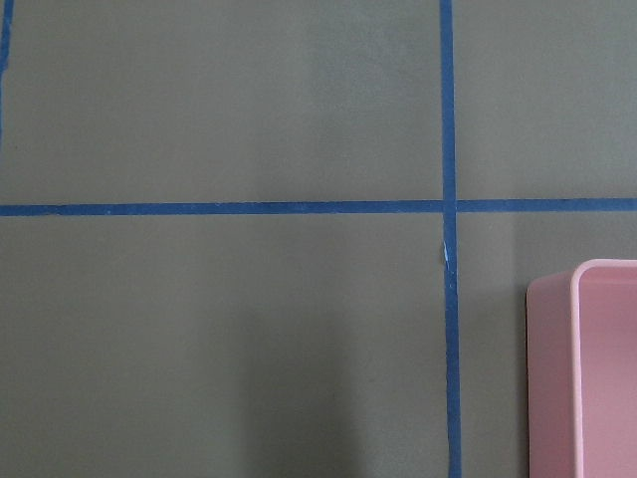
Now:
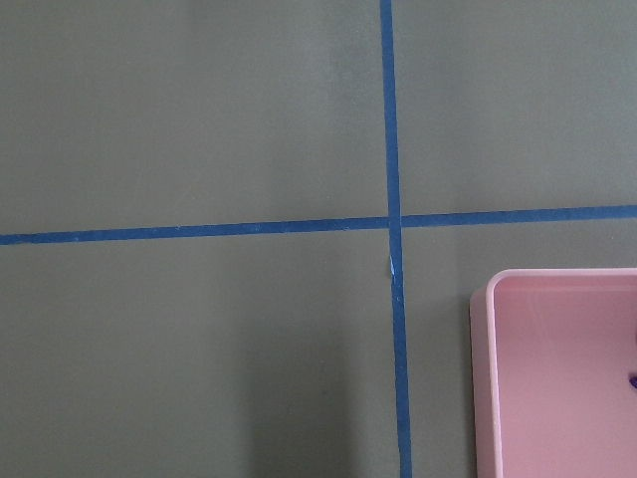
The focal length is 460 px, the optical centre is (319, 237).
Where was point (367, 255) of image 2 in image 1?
[419, 240]
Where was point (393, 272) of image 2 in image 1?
[447, 258]
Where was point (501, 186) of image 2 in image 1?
[562, 172]
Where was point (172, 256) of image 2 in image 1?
[210, 234]
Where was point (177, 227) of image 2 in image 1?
[216, 204]
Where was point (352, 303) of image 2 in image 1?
[402, 289]
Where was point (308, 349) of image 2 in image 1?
[354, 336]
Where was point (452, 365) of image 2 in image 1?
[506, 357]
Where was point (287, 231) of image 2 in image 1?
[334, 212]
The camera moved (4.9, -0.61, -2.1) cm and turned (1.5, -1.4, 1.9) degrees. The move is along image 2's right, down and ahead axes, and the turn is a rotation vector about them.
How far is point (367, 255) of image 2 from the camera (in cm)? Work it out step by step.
Match in image 1: (419, 240)
Lens distortion: small
Without the rotation = (419, 240) rotated by (-1.5, 1.4, -1.9) degrees = (431, 249)
Shift in x = 431 - 367 = 64 px
Pixels from centre = 431 - 319 = 112 px
Depth = (focal length * move right - pixels from centre * move ahead) / shift = (460 * 4.9 - 112 * (-2.1)) / 64 = (2254 - (-235.2)) / 64 = 2489.2 / 64 = 38.9 cm
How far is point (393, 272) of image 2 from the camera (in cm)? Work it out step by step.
Match in image 1: (447, 258)
Lens distortion: small
Without the rotation = (447, 258) rotated by (-1.5, 1.4, -1.9) degrees = (460, 266)
Shift in x = 460 - 393 = 67 px
Pixels from centre = 460 - 319 = 141 px
Depth = (focal length * move right - pixels from centre * move ahead) / shift = (460 * 4.9 - 141 * (-2.1)) / 67 = (2254 - (-296.1)) / 67 = 2550.1 / 67 = 38.1 cm
